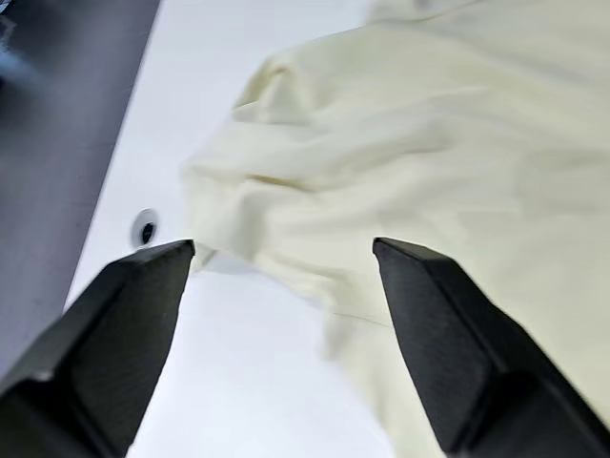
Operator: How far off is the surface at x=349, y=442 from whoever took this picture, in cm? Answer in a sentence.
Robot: From the viewpoint of this photo, the surface at x=349, y=442 is 19.7 centimetres away.
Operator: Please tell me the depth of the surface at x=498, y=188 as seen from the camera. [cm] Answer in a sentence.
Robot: The range from the camera to the surface at x=498, y=188 is 19.2 centimetres.
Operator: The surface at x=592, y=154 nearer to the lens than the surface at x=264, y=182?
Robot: yes
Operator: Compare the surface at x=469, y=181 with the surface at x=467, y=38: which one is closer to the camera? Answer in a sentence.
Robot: The nearer to the camera, of the surface at x=469, y=181 and the surface at x=467, y=38, is the surface at x=469, y=181.
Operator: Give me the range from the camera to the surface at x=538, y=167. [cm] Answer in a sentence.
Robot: The camera sees the surface at x=538, y=167 at a depth of 18.5 centimetres.
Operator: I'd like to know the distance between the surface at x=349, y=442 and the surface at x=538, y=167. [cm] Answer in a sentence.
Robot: The estimated distance from the surface at x=538, y=167 to the surface at x=349, y=442 is 21.9 centimetres.
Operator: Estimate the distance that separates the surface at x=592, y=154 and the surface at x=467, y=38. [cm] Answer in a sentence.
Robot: The direct distance between the surface at x=592, y=154 and the surface at x=467, y=38 works out to 13.7 centimetres.
